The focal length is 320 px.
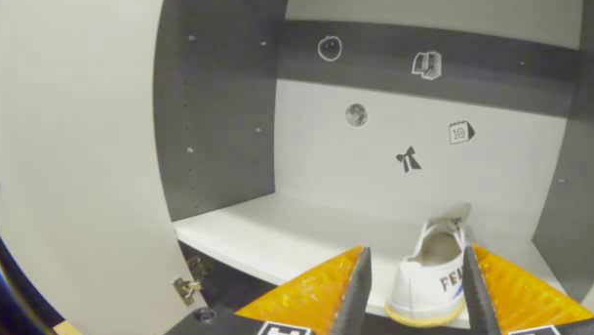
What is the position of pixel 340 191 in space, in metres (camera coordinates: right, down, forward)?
(0.078, 0.050, 0.563)

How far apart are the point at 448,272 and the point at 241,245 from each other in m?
0.26

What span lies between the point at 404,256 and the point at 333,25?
1.368 feet

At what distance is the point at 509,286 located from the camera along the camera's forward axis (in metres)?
0.09

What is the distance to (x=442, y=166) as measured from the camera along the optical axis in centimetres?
44.9

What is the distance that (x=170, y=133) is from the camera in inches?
14.68

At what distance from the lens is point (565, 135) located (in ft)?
1.04

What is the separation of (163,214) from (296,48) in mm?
371

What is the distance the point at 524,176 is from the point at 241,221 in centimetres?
44.0

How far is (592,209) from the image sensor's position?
207mm

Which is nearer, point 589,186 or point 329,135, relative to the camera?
point 589,186

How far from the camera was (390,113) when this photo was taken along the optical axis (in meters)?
0.47

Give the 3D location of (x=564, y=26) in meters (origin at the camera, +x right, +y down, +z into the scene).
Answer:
(0.357, -0.225, 0.274)

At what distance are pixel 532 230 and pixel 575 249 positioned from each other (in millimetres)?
195

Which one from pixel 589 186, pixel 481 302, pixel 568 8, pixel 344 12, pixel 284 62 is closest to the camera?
pixel 481 302

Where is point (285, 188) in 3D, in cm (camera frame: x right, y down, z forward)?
(-2.5, 4.8, 62.6)

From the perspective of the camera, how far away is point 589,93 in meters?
0.24

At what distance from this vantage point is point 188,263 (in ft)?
1.38

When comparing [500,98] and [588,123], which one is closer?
[588,123]

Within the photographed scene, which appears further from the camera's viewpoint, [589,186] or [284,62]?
[284,62]

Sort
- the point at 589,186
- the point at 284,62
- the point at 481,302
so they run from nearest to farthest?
1. the point at 481,302
2. the point at 589,186
3. the point at 284,62

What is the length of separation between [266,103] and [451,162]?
335mm

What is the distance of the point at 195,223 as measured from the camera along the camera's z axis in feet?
1.41
